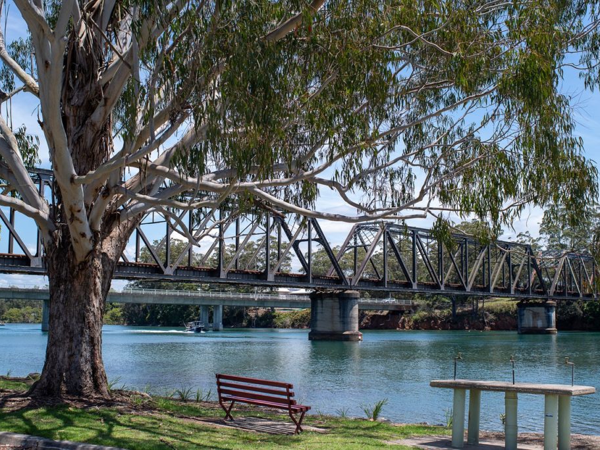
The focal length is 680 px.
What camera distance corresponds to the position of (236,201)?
14202mm

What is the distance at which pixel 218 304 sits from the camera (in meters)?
69.6

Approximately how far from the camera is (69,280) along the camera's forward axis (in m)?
10.8

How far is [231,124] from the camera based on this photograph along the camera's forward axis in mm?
9875

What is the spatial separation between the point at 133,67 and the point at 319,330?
47.5 metres

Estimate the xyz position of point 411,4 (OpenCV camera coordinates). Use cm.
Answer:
(189, -375, 1158)

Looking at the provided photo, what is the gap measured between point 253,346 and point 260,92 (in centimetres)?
3547

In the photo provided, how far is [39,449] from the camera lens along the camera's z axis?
7.51 m

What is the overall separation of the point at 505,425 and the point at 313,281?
45582mm

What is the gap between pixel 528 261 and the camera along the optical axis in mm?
68949

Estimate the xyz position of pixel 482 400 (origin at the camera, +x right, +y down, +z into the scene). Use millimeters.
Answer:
(4571, 4390, 17065)

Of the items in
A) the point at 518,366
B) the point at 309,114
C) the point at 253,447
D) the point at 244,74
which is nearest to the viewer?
the point at 253,447

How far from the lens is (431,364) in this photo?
29.8 m

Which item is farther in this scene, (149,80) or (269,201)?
(269,201)

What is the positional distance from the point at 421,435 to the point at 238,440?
3.05 m

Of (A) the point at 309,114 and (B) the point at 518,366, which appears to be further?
(B) the point at 518,366

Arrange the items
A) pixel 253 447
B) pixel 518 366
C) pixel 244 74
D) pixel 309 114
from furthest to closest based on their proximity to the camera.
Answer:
pixel 518 366 → pixel 309 114 → pixel 244 74 → pixel 253 447

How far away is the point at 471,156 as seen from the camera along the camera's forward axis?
13.2 m

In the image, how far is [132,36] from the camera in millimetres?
9054

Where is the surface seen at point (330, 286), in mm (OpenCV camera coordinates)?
(2346, 4745, 52751)

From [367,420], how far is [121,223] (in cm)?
555

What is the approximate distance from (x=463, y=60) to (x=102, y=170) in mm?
6132
